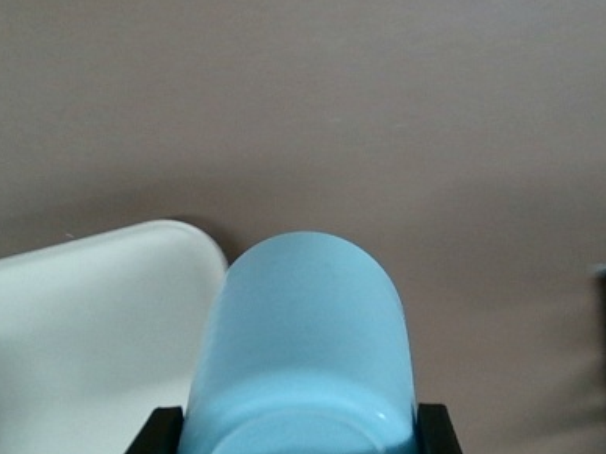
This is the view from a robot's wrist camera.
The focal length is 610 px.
Input: Next, the distance between the blue cup at (295, 422) and the spot at pixel (285, 56). In mm, please. Leave out the unit.
Output: 251
Input: Work out how far the spot at pixel (94, 334) is from the spot at pixel (163, 326). In mm, please. Leave out the unit.
Output: 40
Input: Next: depth of the spot at pixel (467, 384) minus depth of the blue cup at (295, 422). In mm, please. Leave out the unit.
Output: 257
Input: Estimate the true distance between the spot at pixel (99, 8) and the spot at pixel (467, 384). In mm, please. Leave out the unit.
Output: 314
Input: Could you work out the distance between the spot at pixel (285, 47) and the spot at pixel (453, 415) in mm? Leave out the unit.
Output: 253
Input: Is it more than 200mm from the camera to the spot at pixel (94, 334)? Return a boolean.
Output: true
